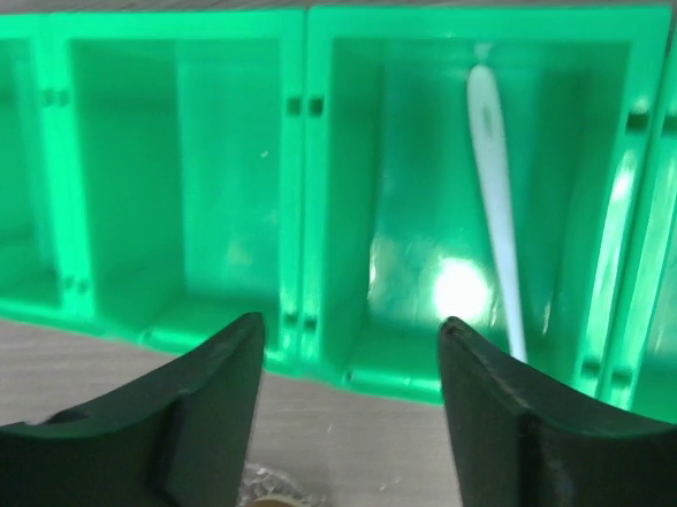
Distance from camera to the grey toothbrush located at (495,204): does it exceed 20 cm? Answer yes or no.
Yes.
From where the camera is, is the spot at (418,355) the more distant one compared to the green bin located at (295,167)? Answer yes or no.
Yes.
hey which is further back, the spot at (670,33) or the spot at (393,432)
The spot at (393,432).
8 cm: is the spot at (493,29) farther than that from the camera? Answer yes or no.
Yes.
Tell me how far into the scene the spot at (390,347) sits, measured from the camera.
27 cm.
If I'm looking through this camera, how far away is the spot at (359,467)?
31 cm.
